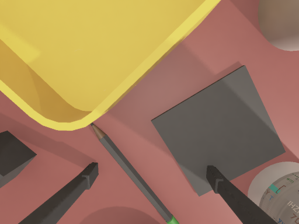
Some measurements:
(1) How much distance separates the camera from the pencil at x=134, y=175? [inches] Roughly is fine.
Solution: About 5 in.
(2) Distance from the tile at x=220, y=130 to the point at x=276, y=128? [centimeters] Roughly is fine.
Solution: I'd say 5 cm.
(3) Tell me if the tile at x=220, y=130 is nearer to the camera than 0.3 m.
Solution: Yes
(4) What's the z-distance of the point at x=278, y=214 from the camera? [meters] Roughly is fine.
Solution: Roughly 0.11 m.
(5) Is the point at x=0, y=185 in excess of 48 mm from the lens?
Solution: Yes
